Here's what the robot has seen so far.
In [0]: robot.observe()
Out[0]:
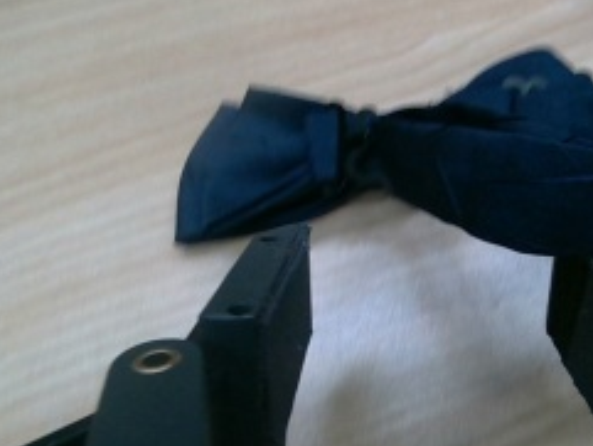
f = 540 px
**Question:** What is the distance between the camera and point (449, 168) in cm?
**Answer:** approximately 8.8 centimetres

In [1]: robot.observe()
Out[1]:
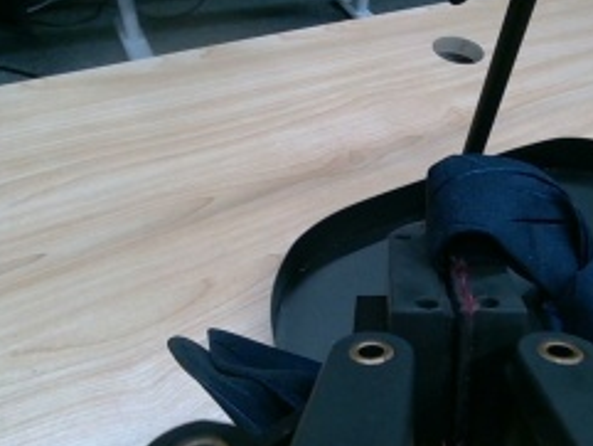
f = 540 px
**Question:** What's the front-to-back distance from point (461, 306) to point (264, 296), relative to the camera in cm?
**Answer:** approximately 22.4 centimetres

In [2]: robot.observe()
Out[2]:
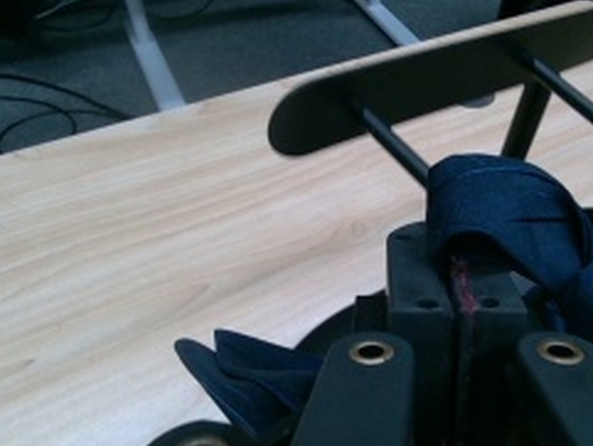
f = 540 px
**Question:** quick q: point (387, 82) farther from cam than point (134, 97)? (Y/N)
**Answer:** N

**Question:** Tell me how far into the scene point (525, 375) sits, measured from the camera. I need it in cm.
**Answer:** approximately 6.5 centimetres

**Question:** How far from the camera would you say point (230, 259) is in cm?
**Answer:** approximately 35.0 centimetres

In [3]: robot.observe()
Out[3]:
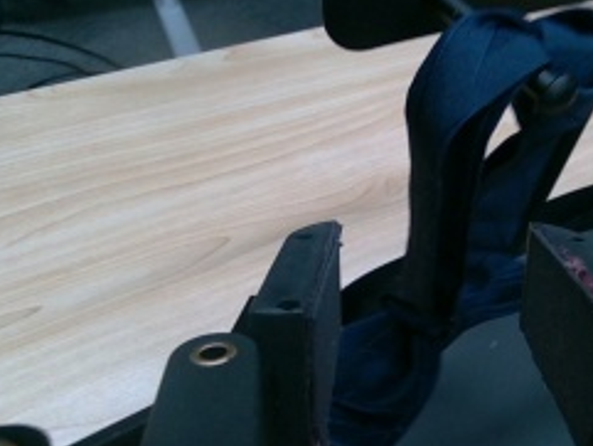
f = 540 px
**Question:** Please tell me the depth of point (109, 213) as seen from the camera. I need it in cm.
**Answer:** approximately 32.4 centimetres

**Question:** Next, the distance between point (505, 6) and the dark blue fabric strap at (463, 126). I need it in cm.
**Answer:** approximately 5.3 centimetres

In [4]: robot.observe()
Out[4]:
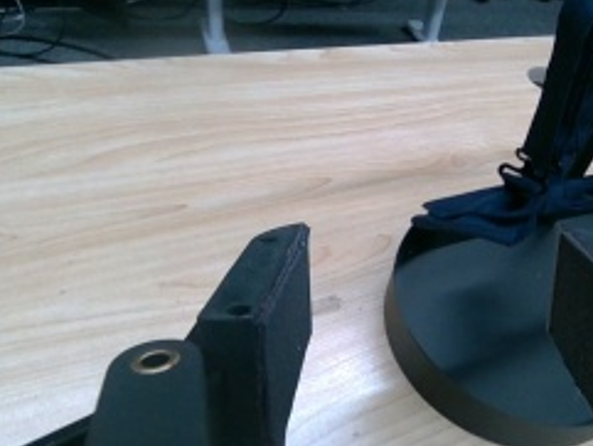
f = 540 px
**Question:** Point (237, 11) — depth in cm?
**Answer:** approximately 193.4 centimetres

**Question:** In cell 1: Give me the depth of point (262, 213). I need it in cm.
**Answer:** approximately 34.5 centimetres

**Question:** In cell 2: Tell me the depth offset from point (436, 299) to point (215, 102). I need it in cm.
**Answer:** approximately 37.5 centimetres

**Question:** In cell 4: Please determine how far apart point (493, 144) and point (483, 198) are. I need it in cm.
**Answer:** approximately 22.8 centimetres

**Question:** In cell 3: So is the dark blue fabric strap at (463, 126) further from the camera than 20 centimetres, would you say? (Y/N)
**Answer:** N

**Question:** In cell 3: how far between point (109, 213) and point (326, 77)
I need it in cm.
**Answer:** approximately 18.0 centimetres

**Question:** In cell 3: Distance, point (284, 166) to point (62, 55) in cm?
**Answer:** approximately 138.5 centimetres

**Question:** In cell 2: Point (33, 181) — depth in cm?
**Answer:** approximately 40.2 centimetres

